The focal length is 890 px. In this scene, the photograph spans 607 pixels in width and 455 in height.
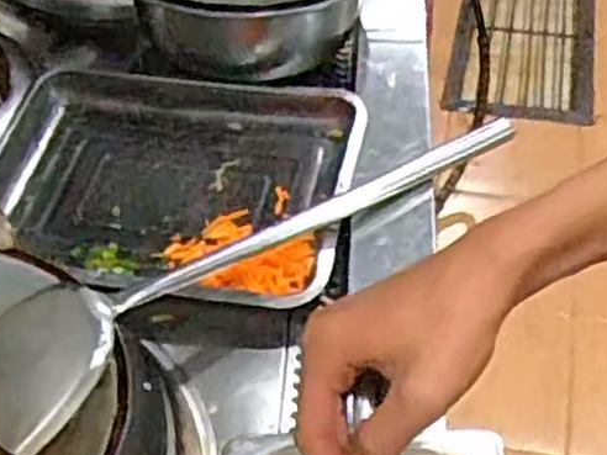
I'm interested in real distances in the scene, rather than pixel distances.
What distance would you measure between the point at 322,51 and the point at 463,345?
612mm

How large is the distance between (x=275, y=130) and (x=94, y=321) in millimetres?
303

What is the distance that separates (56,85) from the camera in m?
0.894

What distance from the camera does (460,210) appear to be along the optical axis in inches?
69.60

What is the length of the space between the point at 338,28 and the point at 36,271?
16.77 inches

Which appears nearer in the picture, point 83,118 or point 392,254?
point 392,254

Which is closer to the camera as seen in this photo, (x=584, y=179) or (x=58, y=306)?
(x=584, y=179)

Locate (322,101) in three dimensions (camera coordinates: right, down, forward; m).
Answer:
(0.019, -0.121, 0.857)

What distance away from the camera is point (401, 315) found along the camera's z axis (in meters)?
0.396

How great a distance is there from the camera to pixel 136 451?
1.997ft

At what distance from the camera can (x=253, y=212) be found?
2.693 feet

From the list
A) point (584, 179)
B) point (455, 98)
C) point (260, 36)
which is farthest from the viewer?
point (455, 98)

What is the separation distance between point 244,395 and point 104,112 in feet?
1.133

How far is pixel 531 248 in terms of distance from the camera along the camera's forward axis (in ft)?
1.331

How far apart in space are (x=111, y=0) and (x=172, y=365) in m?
0.510

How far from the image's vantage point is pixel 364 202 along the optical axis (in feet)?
2.469

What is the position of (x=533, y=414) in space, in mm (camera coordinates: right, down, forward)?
(375, 306, 1426)

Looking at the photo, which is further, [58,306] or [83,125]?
[83,125]

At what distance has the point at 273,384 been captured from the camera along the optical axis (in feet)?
2.339

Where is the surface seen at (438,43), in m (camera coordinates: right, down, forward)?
(0.291, -0.395, 1.908)

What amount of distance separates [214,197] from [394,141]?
7.10 inches

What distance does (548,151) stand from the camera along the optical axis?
1.918 metres

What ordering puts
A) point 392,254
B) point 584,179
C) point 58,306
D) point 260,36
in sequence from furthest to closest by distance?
point 260,36, point 392,254, point 58,306, point 584,179
